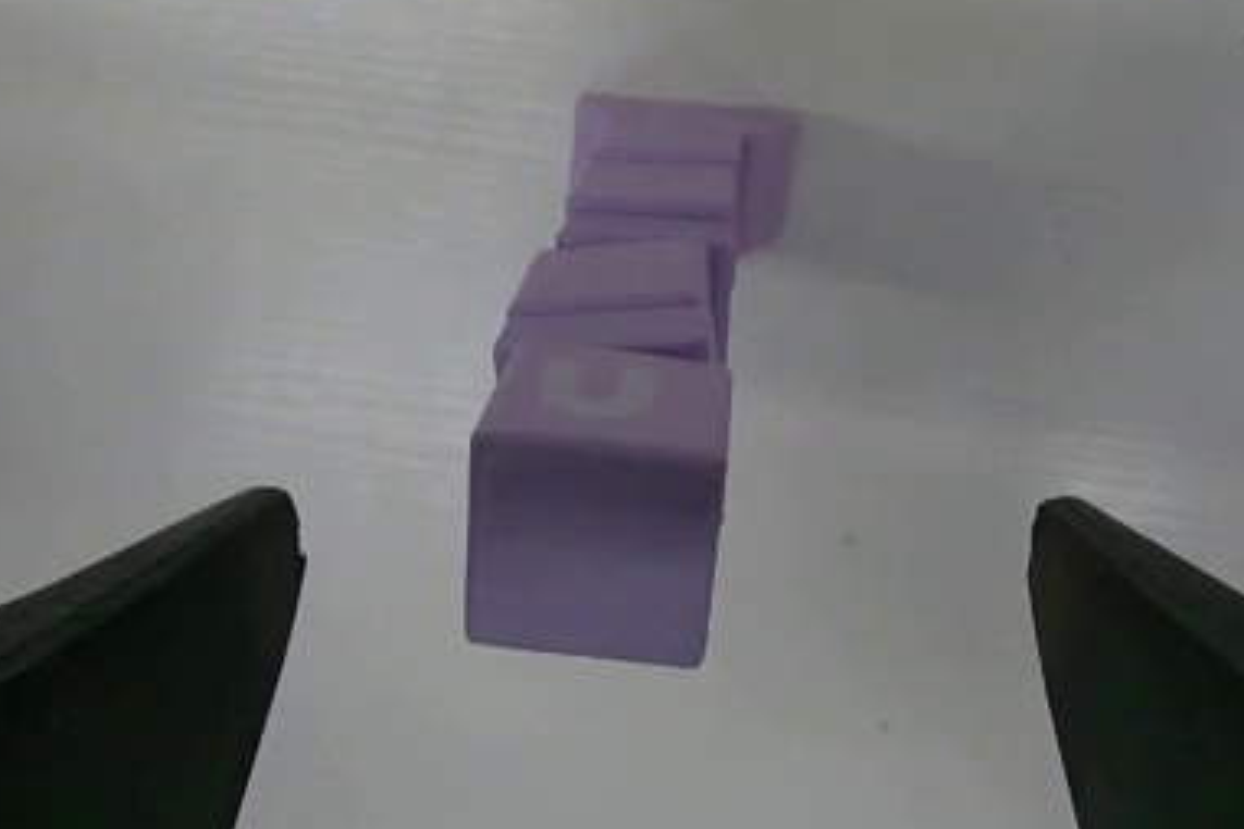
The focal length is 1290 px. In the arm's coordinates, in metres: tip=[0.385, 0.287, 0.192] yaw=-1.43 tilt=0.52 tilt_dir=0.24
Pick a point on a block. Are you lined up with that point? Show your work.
Block: pixel (602, 448)
Going straight down, the gripper lands at: (661, 508)
Gap right in the image ≈ -0.007 m
Gap up in the image ≈ 0.007 m
Image right, in the arm's axes = (cos(yaw), sin(yaw)) = (cos(-1.43), sin(-1.43)) = (0.140, -0.990)
Image up, in the arm's axes = (-sin(yaw), cos(yaw)) = (0.990, 0.140)
Move = gap right × image right + gap up × image up = -0.007 × (0.140, -0.990) + 0.007 × (0.990, 0.140) = (0.006, 0.008) m
Goal = tip + move = (0.385, 0.287) + (0.006, 0.008) = (0.391, 0.295) m
Distance to move = √(0.006² + 0.008²) = 0.010 m
Lined up (within 0.02 m)? 0.010 < 0.02, so yes
